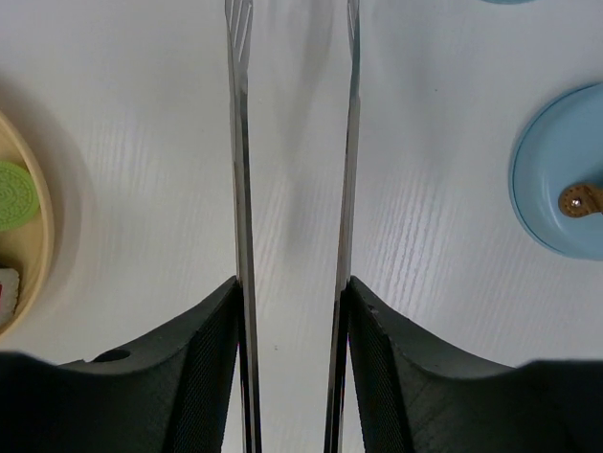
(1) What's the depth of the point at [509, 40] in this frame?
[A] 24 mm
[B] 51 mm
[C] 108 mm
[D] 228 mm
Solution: D
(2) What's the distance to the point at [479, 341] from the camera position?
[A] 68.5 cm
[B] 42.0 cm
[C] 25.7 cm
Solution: C
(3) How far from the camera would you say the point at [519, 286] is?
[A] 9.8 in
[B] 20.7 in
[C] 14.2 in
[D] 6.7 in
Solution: A
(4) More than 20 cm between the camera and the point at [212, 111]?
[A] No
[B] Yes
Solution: B
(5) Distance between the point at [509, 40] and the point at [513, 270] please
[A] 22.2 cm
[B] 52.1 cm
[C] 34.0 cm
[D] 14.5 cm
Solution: D
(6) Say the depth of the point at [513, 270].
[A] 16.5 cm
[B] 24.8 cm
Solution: B
